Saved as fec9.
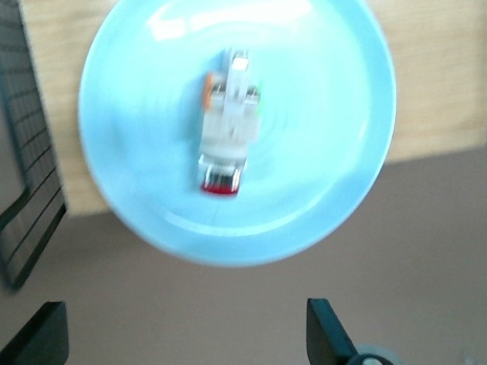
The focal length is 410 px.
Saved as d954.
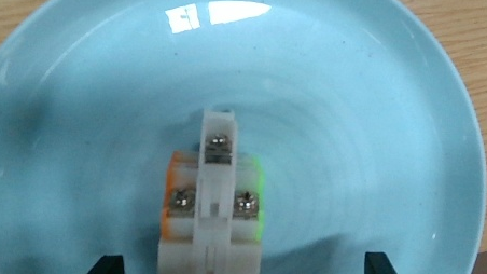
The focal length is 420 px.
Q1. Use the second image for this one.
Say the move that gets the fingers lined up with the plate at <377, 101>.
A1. 50 mm to the right, then 64 mm up.

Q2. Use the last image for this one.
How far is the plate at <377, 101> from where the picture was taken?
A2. Approximately 159 mm.

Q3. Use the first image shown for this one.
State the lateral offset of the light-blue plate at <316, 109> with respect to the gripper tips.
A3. 74 mm to the right.

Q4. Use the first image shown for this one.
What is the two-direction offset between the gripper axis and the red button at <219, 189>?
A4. 13 mm to the right, then 38 mm up.

